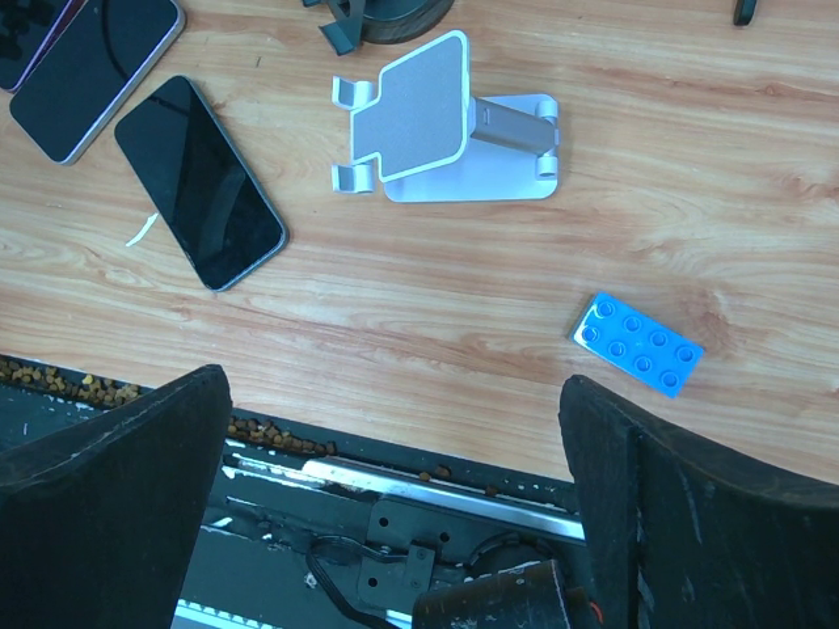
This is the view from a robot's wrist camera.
Question: For grasp planning: is the width of the blue brick located at [649, 350] less than 20 mm? Return JSON.
Answer: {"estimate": false}

Question: Seen from the wrist camera, is moving the blue brick located at [649, 350] toward the purple phone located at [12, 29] a move to the right or to the left? Return JSON.
Answer: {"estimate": "left"}

Question: with the purple phone as reference, is the blue brick located at [649, 350] up or down in the image
Return JSON.
Answer: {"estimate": "down"}

